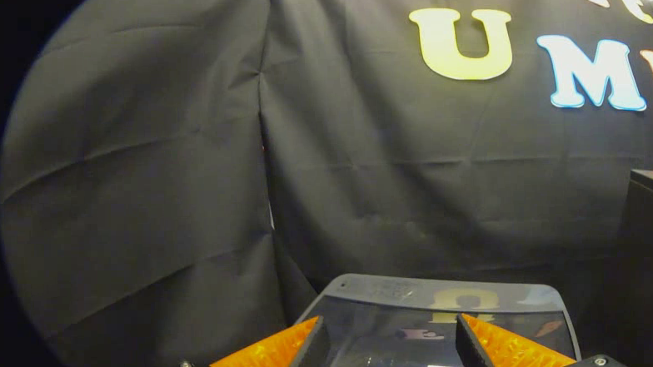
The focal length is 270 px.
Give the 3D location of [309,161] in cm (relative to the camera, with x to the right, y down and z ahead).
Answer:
(-5.0, -7.2, 76.8)

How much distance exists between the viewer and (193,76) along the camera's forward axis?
634 millimetres

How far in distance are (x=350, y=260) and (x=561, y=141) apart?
75.7cm

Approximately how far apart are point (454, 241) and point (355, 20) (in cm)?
85.6

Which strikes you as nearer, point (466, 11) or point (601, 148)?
point (601, 148)

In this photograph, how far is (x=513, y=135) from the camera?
619mm

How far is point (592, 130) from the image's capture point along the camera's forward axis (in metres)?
0.503

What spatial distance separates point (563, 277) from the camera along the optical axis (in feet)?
1.856

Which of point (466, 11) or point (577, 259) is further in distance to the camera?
point (466, 11)

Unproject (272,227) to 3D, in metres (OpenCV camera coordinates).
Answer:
(-0.163, 0.144, 0.793)

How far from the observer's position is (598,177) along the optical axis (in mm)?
504

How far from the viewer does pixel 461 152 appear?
67.5cm

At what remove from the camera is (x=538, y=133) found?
58.8 centimetres

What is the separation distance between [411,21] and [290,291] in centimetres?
104.1

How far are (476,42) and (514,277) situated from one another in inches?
34.04

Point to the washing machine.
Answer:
(432, 364)

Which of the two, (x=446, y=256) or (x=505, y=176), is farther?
(x=446, y=256)

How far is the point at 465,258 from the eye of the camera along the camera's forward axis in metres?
0.697
